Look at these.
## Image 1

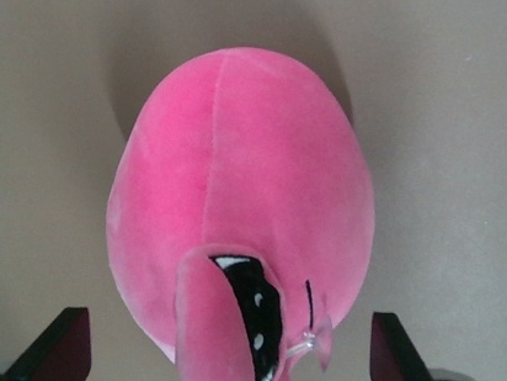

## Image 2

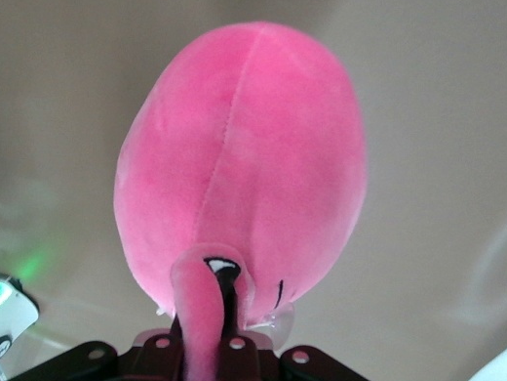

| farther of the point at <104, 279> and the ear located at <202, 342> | the point at <104, 279> |
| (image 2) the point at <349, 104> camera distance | 0.183 meters |
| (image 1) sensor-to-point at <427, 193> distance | 0.300 meters |
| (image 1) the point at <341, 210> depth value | 0.213 meters |
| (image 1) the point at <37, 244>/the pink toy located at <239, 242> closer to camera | the pink toy located at <239, 242> |
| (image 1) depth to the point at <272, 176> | 0.197 meters |
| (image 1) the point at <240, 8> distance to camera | 0.267 meters |
